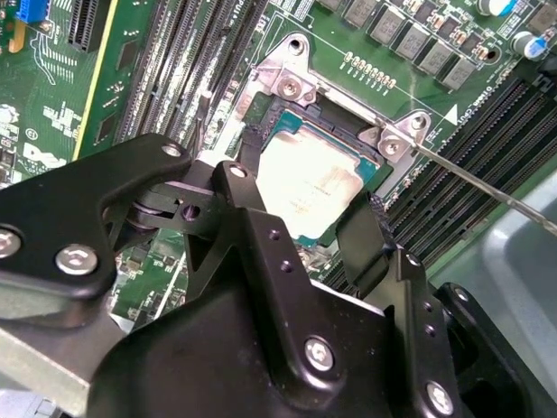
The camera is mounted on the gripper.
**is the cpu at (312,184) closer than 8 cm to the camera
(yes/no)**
no

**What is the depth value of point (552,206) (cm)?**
14.8

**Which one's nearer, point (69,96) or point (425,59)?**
point (425,59)

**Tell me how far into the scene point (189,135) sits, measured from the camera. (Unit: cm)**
14.8

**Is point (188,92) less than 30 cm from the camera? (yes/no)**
yes

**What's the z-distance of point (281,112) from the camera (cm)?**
13.8

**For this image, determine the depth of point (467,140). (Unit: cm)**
14.2

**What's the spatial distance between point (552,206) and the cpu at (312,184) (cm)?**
10.1

